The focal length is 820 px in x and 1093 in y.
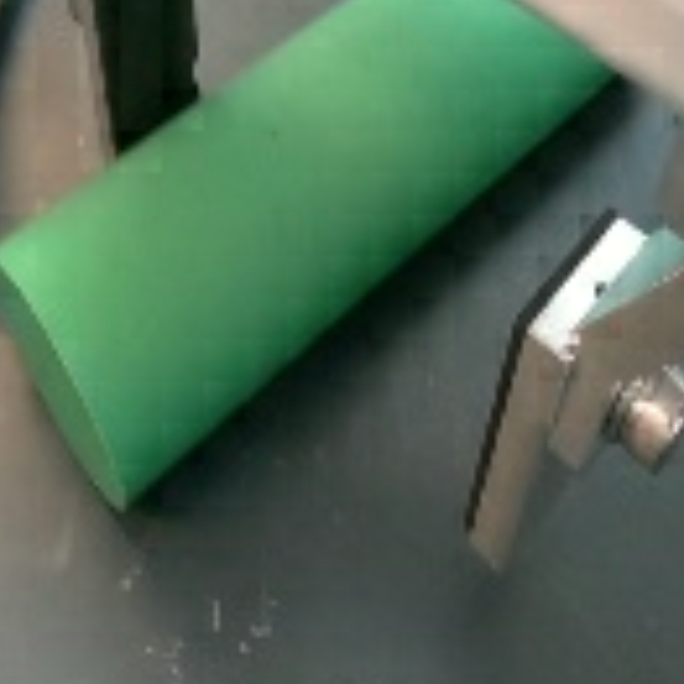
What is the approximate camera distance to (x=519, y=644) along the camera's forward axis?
0.137 m

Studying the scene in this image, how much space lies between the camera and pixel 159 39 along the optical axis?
14.6 centimetres

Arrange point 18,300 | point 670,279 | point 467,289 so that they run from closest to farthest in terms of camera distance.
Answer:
1. point 670,279
2. point 18,300
3. point 467,289

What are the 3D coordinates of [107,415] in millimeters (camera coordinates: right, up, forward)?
(-36, -8, 122)

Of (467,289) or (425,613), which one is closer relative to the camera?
(425,613)

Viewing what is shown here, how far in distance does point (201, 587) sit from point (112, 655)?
1.7 centimetres

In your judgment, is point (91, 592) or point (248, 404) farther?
point (248, 404)

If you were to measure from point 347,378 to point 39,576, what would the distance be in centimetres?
6.3

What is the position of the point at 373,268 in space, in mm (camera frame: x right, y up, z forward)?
(5, 10, 152)

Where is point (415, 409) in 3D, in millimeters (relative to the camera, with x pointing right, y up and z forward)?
(14, -10, 156)

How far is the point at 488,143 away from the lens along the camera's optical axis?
0.164 meters

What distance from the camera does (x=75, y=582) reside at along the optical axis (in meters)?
0.134

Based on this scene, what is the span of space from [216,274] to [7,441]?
0.157 feet

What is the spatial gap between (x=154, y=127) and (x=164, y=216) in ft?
0.090

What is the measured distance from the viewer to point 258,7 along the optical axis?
20.5 centimetres

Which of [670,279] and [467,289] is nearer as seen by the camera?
[670,279]

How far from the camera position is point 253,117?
145 millimetres

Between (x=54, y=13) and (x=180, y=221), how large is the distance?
8.9 centimetres

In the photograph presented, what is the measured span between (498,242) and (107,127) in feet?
0.268

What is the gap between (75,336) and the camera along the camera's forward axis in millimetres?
122

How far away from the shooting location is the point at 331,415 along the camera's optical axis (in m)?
0.154

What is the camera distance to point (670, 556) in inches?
5.82

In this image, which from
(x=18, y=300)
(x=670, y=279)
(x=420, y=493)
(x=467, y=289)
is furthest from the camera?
(x=467, y=289)
